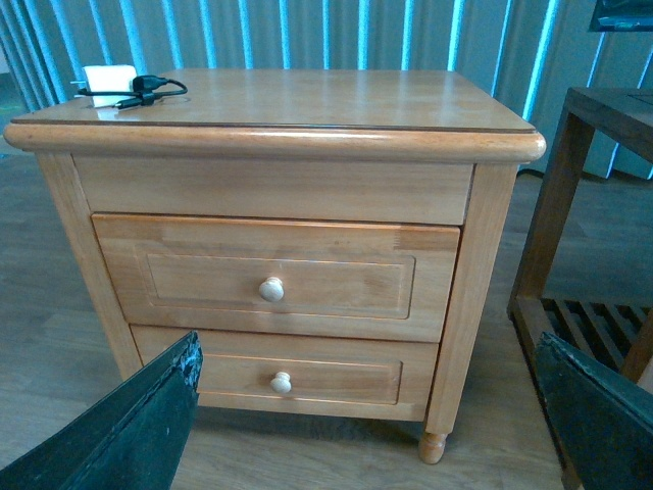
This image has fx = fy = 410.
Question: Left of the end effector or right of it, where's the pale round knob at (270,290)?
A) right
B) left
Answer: B) left

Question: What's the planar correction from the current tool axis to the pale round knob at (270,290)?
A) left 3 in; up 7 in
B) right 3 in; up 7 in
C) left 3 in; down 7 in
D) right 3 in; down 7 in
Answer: C) left 3 in; down 7 in

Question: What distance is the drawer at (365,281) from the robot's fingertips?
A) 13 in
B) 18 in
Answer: A) 13 in

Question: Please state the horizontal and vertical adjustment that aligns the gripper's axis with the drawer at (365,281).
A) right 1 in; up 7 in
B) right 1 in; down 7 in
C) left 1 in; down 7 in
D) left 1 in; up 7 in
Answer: B) right 1 in; down 7 in

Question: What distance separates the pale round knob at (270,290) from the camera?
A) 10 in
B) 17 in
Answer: B) 17 in

